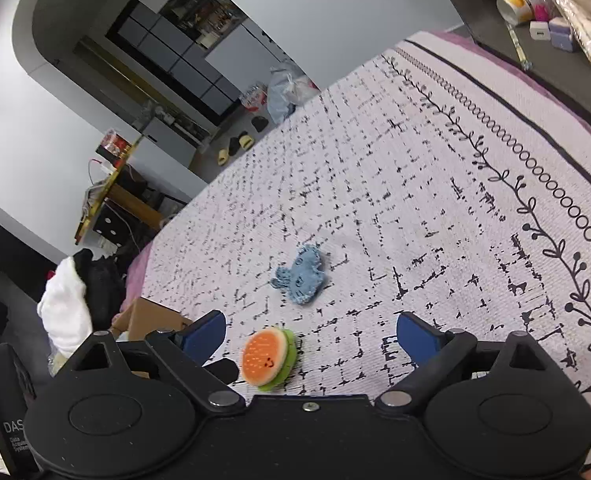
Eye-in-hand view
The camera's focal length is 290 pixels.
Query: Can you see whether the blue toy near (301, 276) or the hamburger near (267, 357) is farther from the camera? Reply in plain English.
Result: The blue toy is more distant.
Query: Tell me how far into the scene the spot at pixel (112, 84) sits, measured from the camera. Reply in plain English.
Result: 2.59 metres from the camera.
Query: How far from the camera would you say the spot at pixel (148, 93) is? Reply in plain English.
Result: Looks like 2.85 metres.
